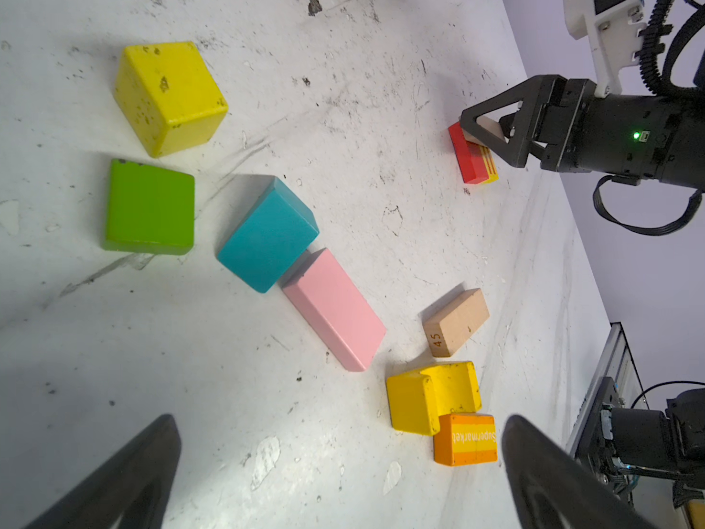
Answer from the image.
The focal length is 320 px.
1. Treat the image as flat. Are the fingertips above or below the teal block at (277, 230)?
Below
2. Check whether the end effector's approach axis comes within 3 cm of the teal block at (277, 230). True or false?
False
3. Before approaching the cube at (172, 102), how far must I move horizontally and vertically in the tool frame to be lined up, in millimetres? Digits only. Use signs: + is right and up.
[-64, 79]
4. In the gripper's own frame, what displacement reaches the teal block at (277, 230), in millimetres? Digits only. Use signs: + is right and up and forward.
[-30, 27, 79]
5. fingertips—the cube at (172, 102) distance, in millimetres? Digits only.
127
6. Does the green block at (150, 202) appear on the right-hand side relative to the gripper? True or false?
False
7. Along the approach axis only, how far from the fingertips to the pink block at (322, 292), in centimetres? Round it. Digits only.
8
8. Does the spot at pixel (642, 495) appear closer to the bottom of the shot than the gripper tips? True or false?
True
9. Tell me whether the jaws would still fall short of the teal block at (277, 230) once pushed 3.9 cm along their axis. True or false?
True
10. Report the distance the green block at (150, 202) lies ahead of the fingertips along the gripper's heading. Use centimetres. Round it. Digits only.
6
